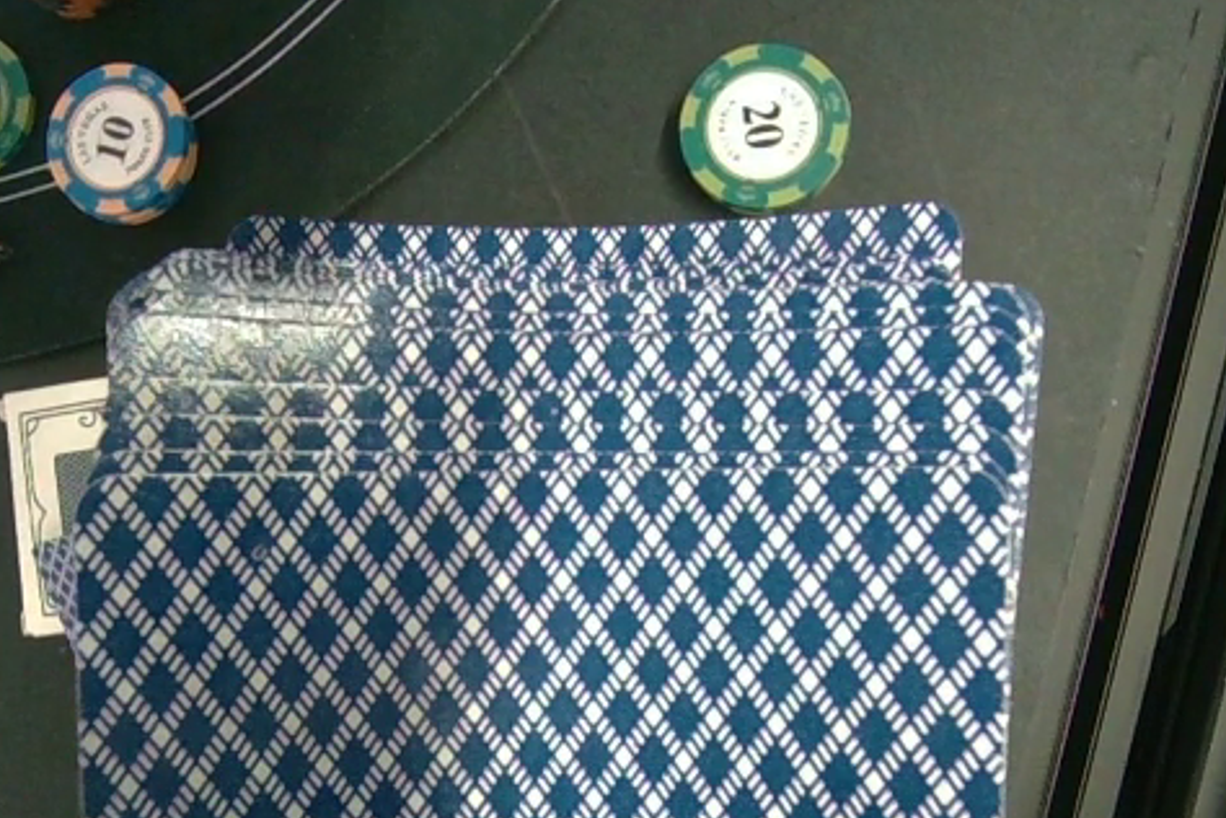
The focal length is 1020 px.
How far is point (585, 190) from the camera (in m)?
0.260
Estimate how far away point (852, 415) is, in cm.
6.8
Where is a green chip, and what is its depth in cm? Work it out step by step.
Pixel: (764, 115)
Edges: (681, 128), (849, 128)
Size in the image = 849 - 681 = 168 px
Physical size ≈ 4.0 cm
Distance from the camera = focal length * physical size / size in the image = 1020 * 4.0 / 168 = 24.3 cm
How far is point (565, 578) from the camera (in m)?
0.070
